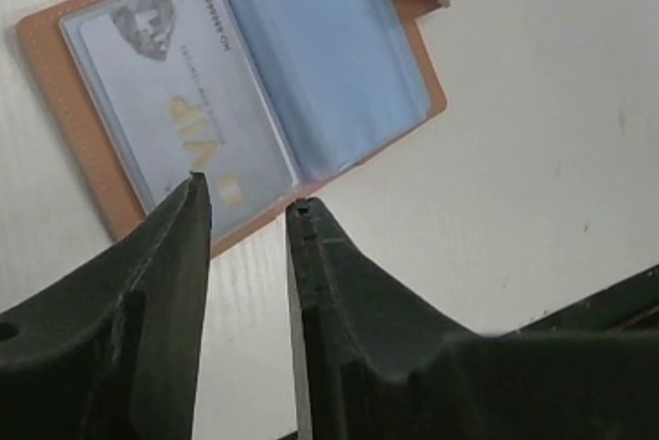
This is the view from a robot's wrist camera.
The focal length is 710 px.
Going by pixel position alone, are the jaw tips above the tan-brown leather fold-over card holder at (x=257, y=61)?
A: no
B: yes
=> A
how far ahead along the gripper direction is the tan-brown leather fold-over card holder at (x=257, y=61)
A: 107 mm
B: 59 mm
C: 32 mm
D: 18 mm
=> A
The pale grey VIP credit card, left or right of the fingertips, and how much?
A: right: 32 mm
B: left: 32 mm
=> B
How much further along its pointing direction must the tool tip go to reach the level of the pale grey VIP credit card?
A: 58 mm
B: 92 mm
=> B
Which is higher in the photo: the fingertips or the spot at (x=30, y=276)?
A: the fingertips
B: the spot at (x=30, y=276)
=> A
